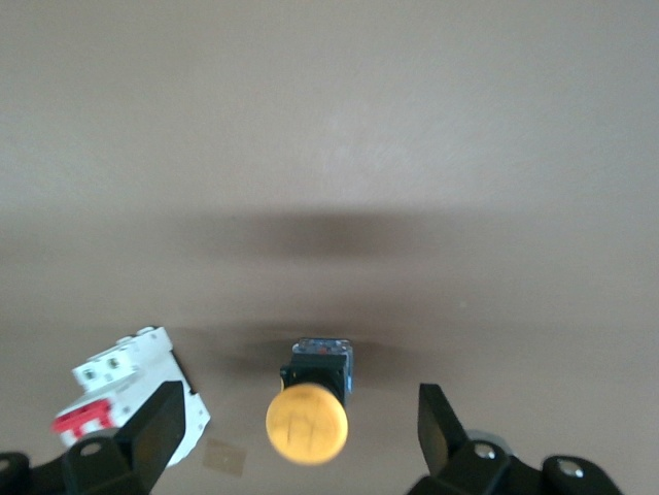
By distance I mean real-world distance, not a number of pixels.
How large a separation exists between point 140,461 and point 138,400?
125mm

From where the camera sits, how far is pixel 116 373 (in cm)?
23.0

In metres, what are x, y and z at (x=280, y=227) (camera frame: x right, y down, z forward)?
(-0.033, -0.014, 0.253)

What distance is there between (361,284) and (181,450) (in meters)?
0.148

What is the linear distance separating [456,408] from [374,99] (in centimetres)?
20.2

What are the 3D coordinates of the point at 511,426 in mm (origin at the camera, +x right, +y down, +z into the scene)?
(116, 115, 256)

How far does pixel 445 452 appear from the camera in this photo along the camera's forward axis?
11.5 cm

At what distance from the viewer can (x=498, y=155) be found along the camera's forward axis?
9.24 inches

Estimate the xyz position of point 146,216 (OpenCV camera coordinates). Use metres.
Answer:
(-0.122, -0.022, 0.260)

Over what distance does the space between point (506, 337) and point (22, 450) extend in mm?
353

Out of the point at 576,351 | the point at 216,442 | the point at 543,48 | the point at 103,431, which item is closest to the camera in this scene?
the point at 103,431

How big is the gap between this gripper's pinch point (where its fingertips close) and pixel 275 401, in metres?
0.031

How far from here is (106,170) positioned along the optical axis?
25.9 cm

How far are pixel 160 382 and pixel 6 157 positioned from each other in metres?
0.182

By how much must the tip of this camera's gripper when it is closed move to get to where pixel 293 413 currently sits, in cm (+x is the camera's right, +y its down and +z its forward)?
(-0.7, 1.6, 2.0)

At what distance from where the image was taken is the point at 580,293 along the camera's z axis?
241mm

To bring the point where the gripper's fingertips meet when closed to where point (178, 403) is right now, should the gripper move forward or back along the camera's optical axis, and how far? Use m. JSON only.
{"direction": "back", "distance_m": 0.019}

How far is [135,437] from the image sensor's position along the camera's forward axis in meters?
0.113

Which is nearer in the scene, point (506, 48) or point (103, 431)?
point (103, 431)

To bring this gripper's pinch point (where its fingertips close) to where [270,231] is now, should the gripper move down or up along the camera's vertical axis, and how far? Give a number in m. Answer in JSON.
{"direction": "up", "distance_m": 0.071}

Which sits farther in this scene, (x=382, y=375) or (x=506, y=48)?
(x=382, y=375)

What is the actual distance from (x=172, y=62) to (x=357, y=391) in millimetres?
240

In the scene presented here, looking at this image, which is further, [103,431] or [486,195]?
[486,195]

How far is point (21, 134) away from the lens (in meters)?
0.261

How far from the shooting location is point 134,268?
266mm

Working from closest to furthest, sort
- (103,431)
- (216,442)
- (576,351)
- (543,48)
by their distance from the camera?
(103,431)
(543,48)
(576,351)
(216,442)

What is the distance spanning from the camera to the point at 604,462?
0.830 ft
